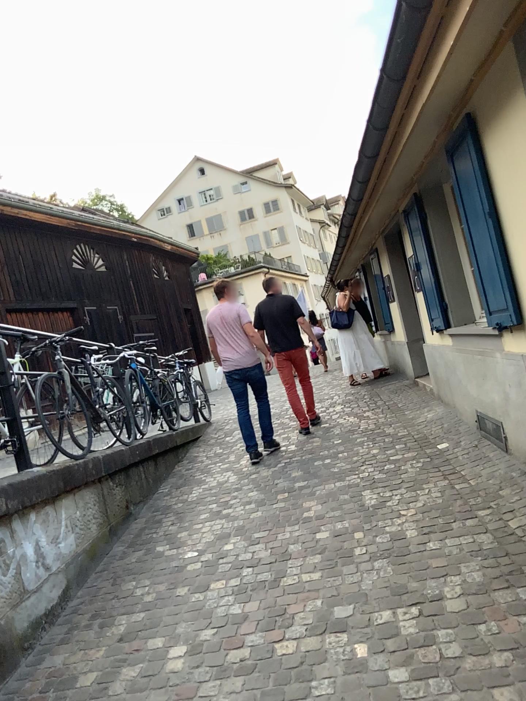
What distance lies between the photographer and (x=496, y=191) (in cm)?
320

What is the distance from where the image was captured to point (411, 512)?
3670 millimetres

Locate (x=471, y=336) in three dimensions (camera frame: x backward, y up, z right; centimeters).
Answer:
(-435, 9, 155)

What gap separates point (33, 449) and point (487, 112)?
3421 mm

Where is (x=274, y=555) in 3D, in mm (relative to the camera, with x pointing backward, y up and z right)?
(-3518, -1251, 60)

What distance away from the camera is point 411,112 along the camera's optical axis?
3508 mm

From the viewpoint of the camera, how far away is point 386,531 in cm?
348

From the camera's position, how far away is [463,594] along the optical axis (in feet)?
8.72

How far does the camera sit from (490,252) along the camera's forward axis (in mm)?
3520

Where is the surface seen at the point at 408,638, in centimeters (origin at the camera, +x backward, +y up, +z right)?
(-244, -121, 60)

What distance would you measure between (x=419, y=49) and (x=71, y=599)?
3.62 metres

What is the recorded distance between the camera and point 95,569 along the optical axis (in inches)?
154

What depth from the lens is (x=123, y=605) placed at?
333cm

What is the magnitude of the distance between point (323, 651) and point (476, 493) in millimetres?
1695

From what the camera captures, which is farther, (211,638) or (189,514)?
(189,514)

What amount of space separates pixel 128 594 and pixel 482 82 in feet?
11.3

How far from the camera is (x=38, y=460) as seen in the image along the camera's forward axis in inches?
150

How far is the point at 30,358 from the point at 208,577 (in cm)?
198

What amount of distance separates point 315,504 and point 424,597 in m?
1.57
